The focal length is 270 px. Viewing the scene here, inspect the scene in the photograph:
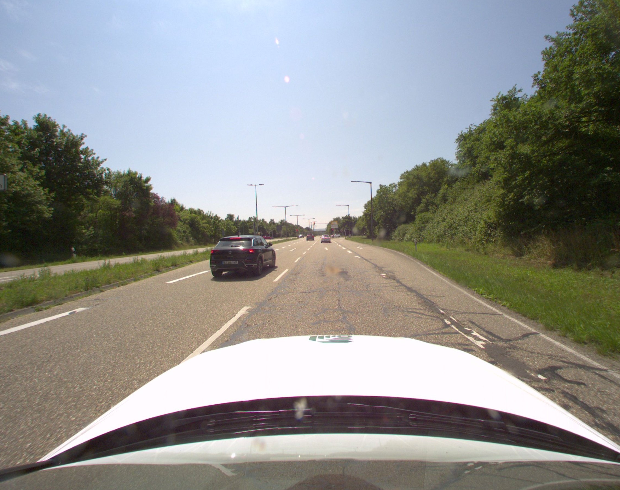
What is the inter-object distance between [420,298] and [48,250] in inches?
1252

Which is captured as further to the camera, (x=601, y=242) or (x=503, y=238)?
(x=503, y=238)

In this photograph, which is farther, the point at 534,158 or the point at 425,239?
the point at 425,239

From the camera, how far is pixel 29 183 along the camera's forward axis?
67.6 feet

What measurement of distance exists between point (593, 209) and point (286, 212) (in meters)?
62.1

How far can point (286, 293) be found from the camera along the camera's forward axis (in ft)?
22.8

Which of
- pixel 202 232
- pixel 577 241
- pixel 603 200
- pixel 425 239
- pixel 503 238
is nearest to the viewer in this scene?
pixel 577 241

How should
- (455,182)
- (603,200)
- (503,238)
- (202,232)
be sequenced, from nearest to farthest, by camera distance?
(603,200) < (503,238) < (455,182) < (202,232)

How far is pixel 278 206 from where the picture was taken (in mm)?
69544

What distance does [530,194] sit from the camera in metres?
10.6

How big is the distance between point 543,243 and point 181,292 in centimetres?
1429

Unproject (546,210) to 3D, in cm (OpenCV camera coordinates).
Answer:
(1220, -176, 1281)

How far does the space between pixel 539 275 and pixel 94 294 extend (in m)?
13.0

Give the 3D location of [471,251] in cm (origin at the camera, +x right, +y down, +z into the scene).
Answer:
(1129, 44, 1785)

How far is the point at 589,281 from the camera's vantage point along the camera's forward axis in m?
6.70

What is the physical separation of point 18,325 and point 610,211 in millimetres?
17794

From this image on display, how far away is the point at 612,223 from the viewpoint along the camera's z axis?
8.60 metres

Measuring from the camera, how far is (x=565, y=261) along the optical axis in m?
9.64

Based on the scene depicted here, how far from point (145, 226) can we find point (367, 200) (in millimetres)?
49190

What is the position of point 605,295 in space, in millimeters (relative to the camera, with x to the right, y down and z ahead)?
(6235, 1062, 5236)

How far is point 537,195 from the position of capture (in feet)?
36.2

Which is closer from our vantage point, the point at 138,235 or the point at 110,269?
the point at 110,269

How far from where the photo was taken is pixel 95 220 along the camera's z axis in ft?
98.6
